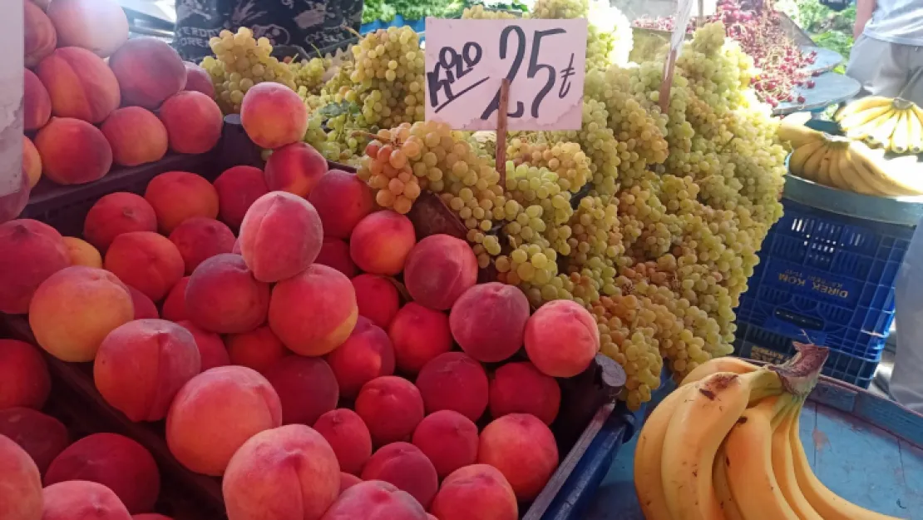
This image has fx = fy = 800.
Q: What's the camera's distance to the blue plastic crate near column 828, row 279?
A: Around 1539 millimeters.
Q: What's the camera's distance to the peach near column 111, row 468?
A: Around 627 millimeters.
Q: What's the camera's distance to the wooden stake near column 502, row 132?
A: Around 923 millimeters.
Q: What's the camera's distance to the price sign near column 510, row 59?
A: Around 921 millimeters.
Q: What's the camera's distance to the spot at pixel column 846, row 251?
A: Around 1516 millimeters.
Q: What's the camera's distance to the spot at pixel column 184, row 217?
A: Around 880 millimeters.
